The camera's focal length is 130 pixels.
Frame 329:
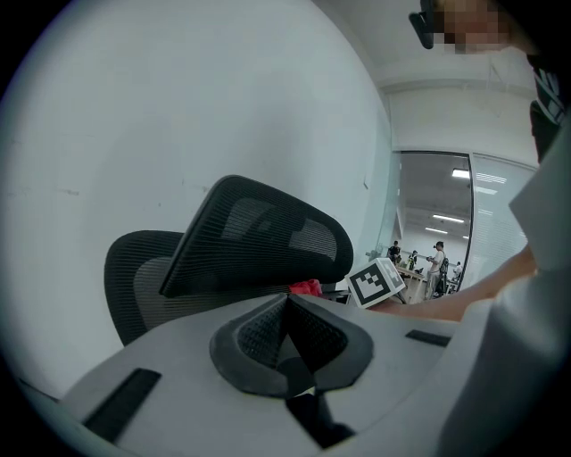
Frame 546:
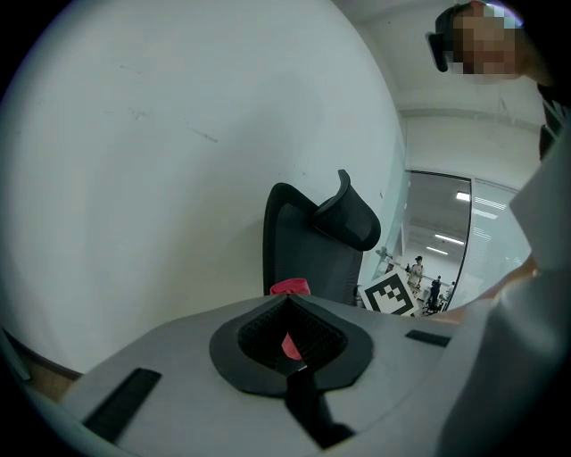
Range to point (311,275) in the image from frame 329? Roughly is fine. Roughly 11 in.
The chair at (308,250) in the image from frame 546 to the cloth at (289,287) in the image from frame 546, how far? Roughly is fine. Roughly 5 in.
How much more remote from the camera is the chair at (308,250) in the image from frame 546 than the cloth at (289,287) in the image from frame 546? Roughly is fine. Roughly 4 in.
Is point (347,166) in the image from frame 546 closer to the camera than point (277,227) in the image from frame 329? Nope.
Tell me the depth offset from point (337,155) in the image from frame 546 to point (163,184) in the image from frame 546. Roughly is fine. Roughly -11 in.
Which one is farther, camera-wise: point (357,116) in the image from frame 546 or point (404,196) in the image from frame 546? Point (404,196) in the image from frame 546.
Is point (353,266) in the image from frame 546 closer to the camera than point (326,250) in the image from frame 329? Nope.
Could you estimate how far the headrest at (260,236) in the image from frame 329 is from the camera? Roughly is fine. Roughly 8 in.
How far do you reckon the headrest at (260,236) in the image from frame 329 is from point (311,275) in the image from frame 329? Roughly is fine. Roughly 7 in.
